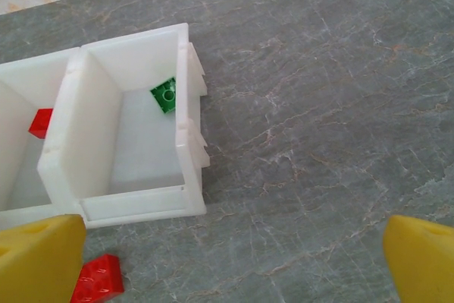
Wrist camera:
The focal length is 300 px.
Question: Someone named the side of the red square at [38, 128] that the green lego at [164, 93] is on and got it right. Which side did they name, right or left?
Answer: Right.

Question: Filling the blank in 'the red square is to the ___ of the green lego at [164, 93]', which word makes it true, left or right?
Answer: Left.

